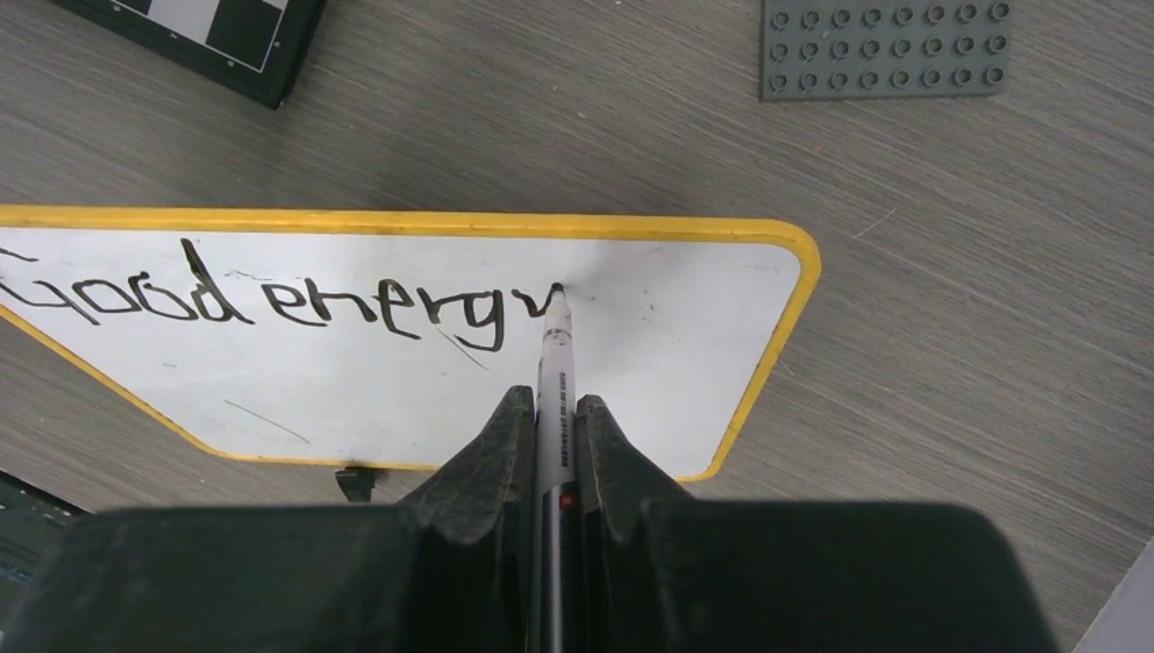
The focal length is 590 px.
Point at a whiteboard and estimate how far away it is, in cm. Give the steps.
Location: (315, 347)
Opposite edges: (37, 335), (779, 350)
Size in pixels = sqrt((779 - 37)^2 + (350 - 335)^2) = 742 px
Physical size: about 29.5 cm
Depth = focal length * physical size / size in pixels = 590 * 29.5 / 742 = 23.5 cm
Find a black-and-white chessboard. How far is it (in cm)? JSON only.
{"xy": [238, 40], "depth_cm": 32.5}
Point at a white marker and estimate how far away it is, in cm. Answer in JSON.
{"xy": [558, 578], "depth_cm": 9.2}
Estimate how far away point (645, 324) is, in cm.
20.6
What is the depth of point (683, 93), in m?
0.333
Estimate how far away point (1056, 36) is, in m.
0.317
